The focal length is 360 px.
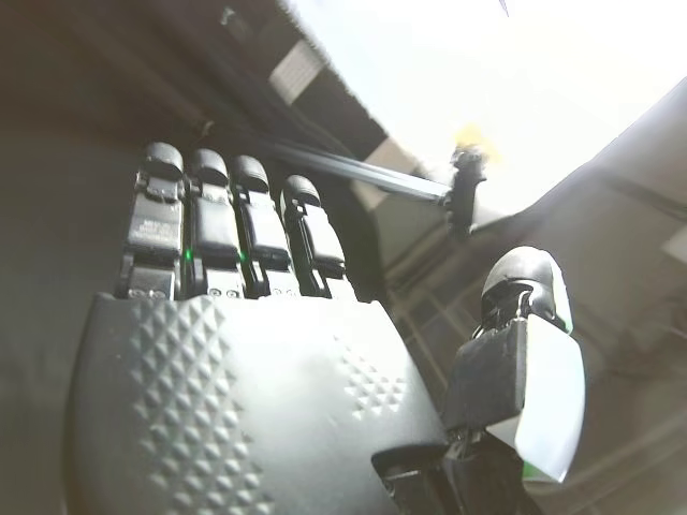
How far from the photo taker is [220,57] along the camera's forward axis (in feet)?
2.302

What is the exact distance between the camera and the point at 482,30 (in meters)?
0.500

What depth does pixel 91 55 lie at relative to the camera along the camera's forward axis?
500 mm

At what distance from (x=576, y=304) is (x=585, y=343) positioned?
20.8 cm

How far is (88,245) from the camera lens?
1.570 ft

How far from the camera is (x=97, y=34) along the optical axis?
1.621 ft

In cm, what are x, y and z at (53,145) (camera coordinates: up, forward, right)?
(17.9, 45.0, -39.2)

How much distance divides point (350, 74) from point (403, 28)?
9.2 centimetres

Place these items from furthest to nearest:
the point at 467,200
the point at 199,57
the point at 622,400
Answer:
1. the point at 622,400
2. the point at 199,57
3. the point at 467,200

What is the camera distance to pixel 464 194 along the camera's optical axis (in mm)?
416

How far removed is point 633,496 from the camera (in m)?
1.655

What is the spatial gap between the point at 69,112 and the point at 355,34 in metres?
0.403

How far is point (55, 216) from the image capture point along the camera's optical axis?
44.5cm

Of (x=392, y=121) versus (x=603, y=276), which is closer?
(x=392, y=121)

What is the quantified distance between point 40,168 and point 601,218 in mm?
2229

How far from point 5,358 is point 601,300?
2.177 m

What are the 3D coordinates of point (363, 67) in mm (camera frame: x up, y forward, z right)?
(303, 497, 12)

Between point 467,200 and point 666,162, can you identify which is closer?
point 467,200

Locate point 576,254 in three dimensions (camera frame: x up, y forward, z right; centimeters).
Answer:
(15.1, 190.5, 119.6)

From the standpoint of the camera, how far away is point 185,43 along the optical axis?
2.123 feet

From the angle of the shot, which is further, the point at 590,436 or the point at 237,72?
the point at 590,436

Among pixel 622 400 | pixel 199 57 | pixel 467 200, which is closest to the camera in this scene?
pixel 467 200

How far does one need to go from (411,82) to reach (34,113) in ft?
1.651
